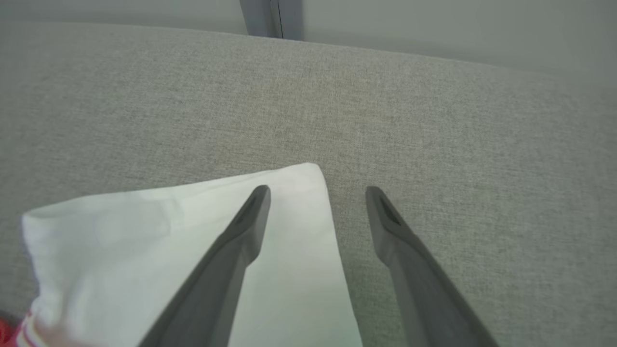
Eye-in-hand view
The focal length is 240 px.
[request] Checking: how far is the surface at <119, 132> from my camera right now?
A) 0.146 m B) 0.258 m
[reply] A)
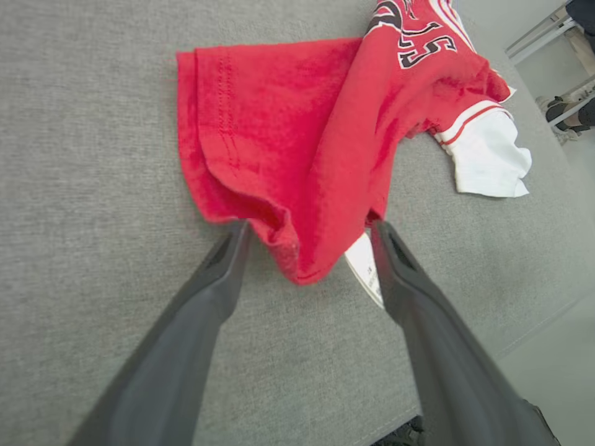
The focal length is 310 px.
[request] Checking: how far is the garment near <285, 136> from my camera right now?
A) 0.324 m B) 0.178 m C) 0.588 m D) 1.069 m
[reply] B)
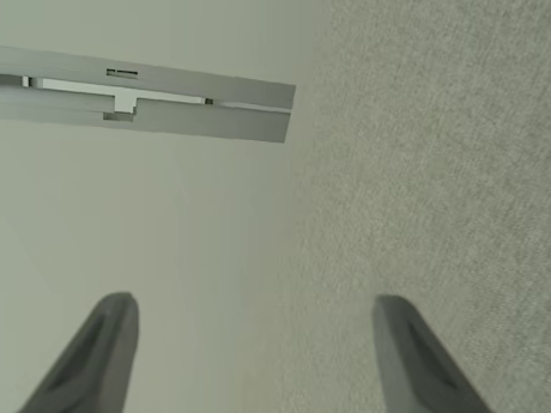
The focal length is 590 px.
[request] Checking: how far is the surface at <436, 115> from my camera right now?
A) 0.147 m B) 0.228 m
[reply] B)
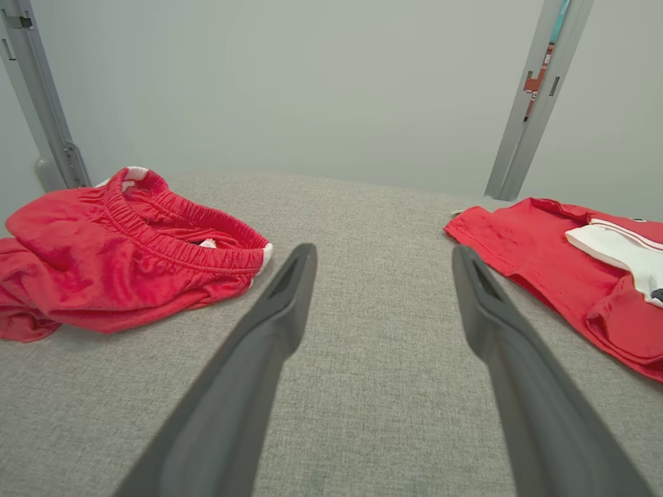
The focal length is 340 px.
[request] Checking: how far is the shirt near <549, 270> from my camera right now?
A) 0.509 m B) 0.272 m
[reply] B)
